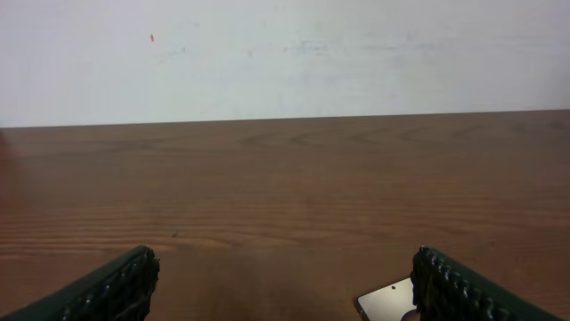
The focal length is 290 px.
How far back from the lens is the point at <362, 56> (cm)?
Approximately 56.7cm.
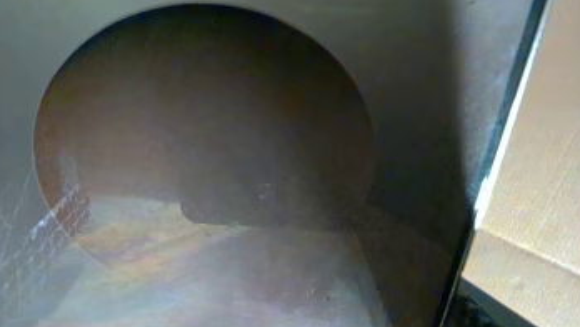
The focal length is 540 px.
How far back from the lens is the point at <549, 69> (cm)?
Approximately 77.6cm.
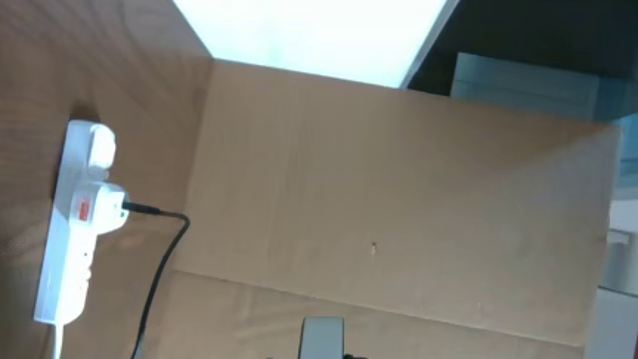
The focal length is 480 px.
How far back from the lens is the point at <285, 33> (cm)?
Approximately 74.4cm.
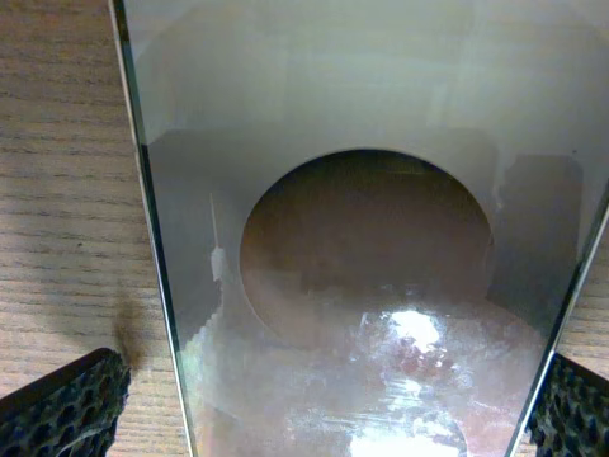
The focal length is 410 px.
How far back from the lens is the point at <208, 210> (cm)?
Approximately 7.2cm.
